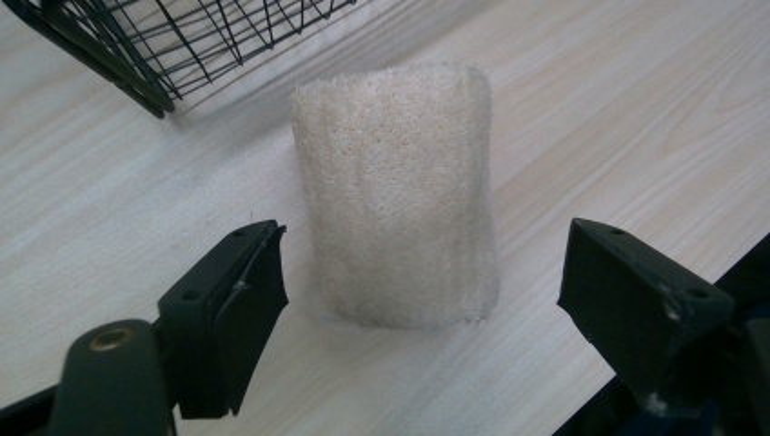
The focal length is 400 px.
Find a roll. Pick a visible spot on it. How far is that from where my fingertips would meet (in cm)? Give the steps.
Where the fingertips would meet: at (418, 244), depth: about 11.4 cm
Roll: at (396, 193), depth: about 10.8 cm
Ahead = object depth - fingertip depth = 10.8 - 11.4 = -0.6 cm
Right of the fingertips: about -0.6 cm
Down from the fingertips: about -1.4 cm
Total distance = sqrt(ahead^2 + right^2 + down^2) = sqrt((-0.6)^2 + (-0.6)^2 + (-1.4)^2) = 1.6 cm
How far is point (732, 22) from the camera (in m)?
0.208
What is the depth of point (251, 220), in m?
0.159
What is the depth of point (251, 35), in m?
0.154
